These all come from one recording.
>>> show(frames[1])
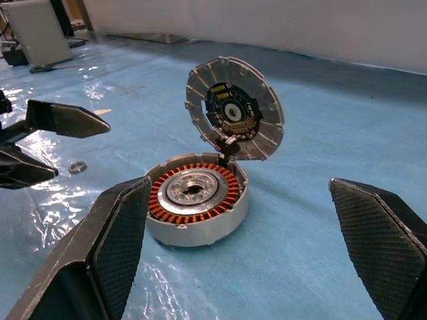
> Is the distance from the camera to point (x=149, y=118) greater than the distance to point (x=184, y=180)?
yes
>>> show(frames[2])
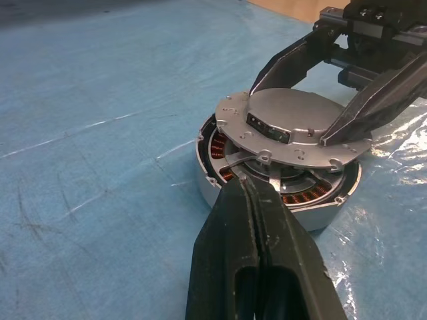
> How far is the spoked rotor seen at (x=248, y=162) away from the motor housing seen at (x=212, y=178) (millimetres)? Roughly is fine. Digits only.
21
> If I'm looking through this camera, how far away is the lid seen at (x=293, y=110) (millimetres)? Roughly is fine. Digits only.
152
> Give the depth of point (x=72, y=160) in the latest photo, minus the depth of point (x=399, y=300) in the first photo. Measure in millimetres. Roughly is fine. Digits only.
118
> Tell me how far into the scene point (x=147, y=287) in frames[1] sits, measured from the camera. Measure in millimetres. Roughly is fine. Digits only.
185
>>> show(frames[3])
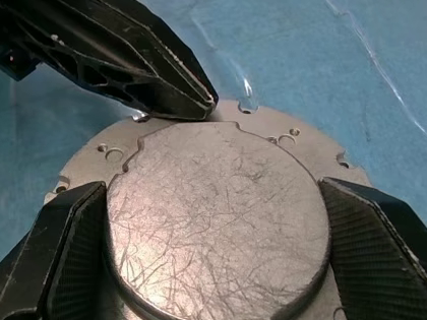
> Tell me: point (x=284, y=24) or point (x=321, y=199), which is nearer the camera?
point (x=321, y=199)
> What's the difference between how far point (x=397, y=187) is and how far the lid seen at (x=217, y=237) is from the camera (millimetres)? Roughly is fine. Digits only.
62
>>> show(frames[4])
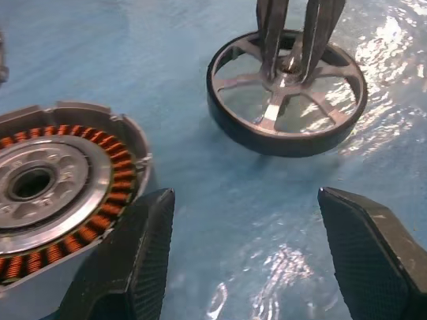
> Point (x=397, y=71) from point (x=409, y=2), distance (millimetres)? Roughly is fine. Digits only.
186
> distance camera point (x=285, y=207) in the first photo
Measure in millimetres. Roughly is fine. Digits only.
233
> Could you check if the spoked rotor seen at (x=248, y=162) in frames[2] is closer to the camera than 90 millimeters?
no
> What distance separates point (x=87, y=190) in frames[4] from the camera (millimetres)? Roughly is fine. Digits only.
116
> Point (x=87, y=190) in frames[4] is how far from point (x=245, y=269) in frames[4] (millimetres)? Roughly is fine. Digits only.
71
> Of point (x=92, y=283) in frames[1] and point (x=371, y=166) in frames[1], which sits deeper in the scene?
point (x=371, y=166) in frames[1]
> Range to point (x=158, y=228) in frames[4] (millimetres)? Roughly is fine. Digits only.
87
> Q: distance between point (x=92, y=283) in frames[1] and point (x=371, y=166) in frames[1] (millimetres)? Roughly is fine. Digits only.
279
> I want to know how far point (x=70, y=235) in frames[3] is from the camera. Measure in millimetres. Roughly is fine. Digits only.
73
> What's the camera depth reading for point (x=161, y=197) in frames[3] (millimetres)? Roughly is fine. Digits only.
95
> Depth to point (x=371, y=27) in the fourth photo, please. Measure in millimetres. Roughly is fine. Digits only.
311
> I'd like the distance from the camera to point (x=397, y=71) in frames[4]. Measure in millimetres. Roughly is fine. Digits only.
247
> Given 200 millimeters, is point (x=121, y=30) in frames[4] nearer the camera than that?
no
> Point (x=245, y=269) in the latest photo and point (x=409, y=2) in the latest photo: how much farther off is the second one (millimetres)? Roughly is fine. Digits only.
239
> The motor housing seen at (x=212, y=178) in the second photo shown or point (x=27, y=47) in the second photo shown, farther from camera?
point (x=27, y=47) in the second photo shown
